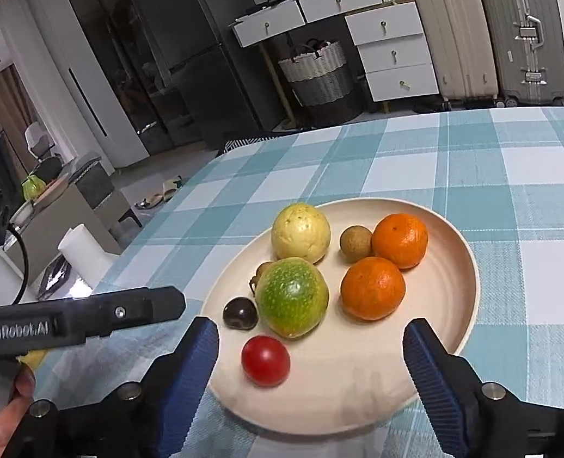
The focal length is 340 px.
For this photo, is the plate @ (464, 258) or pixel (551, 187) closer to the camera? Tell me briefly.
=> Closer: the plate @ (464, 258)
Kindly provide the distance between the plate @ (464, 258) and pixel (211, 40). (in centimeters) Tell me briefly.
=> That's roughly 222.5 centimeters.
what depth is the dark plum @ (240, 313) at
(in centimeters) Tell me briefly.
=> Roughly 24.7 centimeters from the viewpoint.
